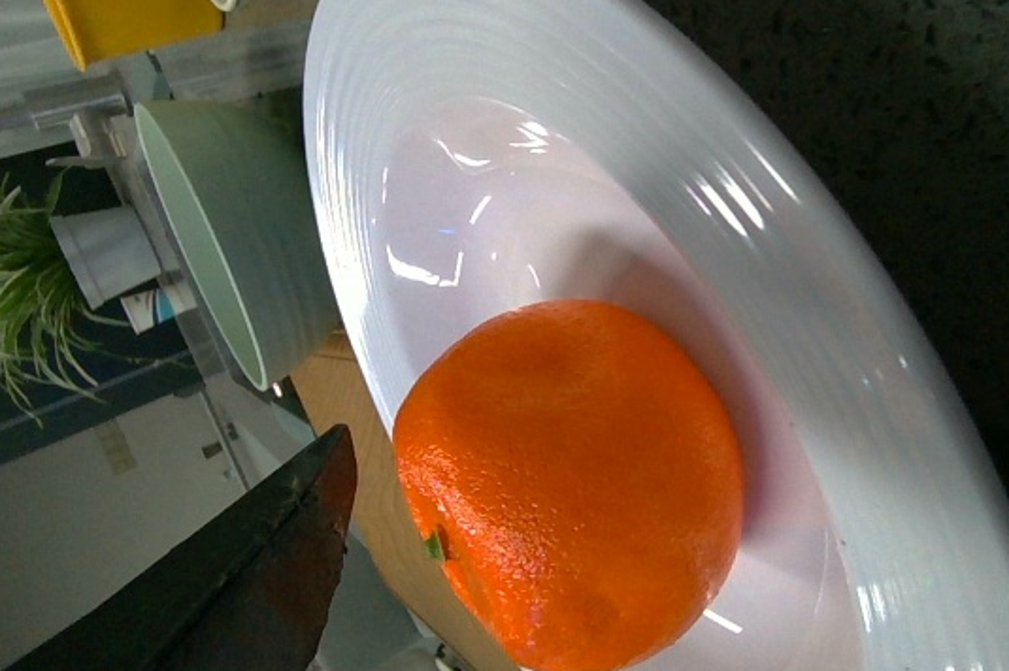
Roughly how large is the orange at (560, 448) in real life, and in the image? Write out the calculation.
Actual span ≈ 6.7 cm
Endpoints: (487, 321), (671, 641)
Apparent span = √((671 - 487)² + (641 - 321)²) = 369 px
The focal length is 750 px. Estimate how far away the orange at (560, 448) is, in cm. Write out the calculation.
Depth = focal length · actual span / apparent span = 750 · 6.7 / 369 = 13.6 cm
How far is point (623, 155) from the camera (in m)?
0.10
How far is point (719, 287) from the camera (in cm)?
8.9
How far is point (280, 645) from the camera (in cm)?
7.8
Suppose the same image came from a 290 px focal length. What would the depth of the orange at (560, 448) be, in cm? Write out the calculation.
Depth = focal length · actual span / apparent span = 290 · 6.7 / 369 = 5.3 cm
